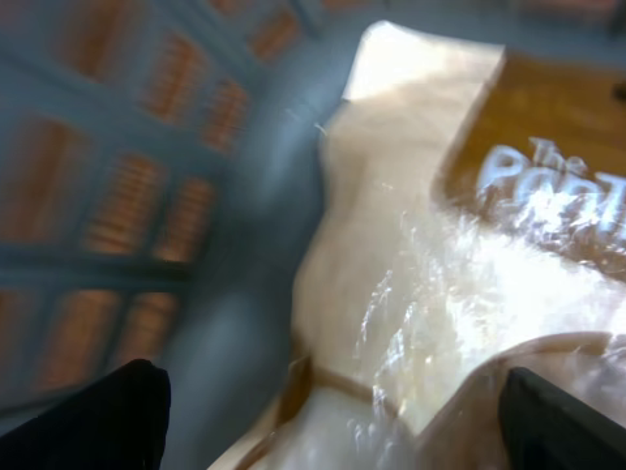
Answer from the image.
[request] How far off is the spot at (73, 401) from whoever took this picture (m)?
[reply] 0.074
[request] How far away does the spot at (84, 452) sit from the point where this was shot (m)?
[reply] 0.070
[request] Estimate how far from the lens the spot at (94, 440) is. In m, please.
[reply] 0.072
